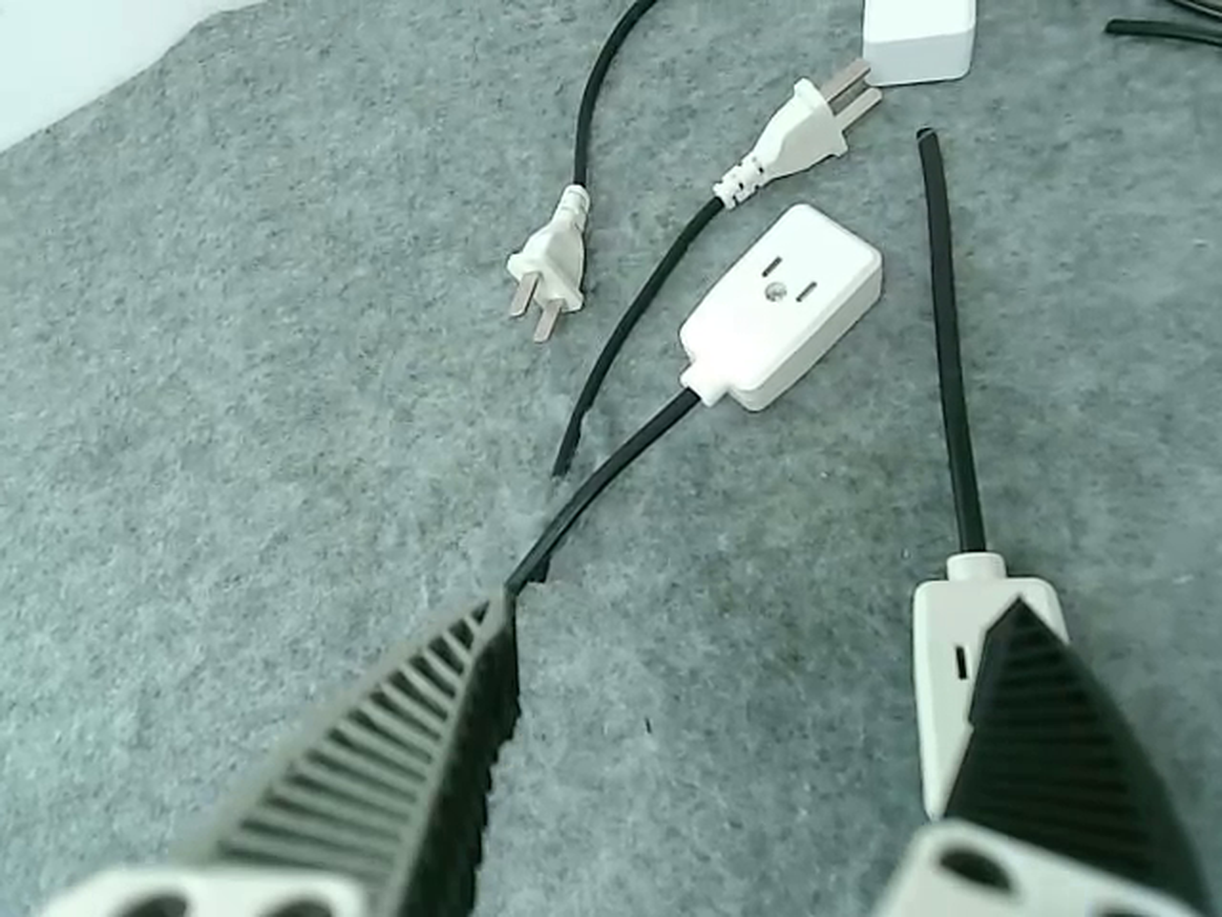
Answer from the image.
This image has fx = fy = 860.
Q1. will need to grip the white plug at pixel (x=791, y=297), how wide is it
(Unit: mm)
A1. About 33 millimetres, judging by the image.

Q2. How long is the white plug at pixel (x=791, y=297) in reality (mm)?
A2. I make the white plug at pixel (x=791, y=297) about 57 millimetres.

